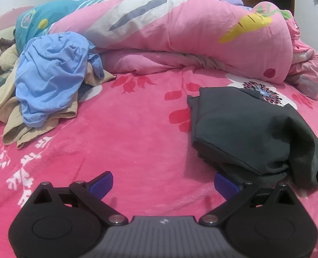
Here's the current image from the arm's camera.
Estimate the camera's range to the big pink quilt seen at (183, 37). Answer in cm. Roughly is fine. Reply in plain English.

In this image, the depth of the big pink quilt seen at (183, 37) is roughly 40 centimetres.

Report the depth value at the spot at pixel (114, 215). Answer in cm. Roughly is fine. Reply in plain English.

The camera sees the spot at pixel (114, 215) at a depth of 6 centimetres.

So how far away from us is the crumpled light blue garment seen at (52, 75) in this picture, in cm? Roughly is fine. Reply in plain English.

Seen from the camera, the crumpled light blue garment seen at (52, 75) lies at a depth of 27 centimetres.

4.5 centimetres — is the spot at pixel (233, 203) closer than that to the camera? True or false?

False.

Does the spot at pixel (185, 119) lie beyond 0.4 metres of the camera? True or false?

False.

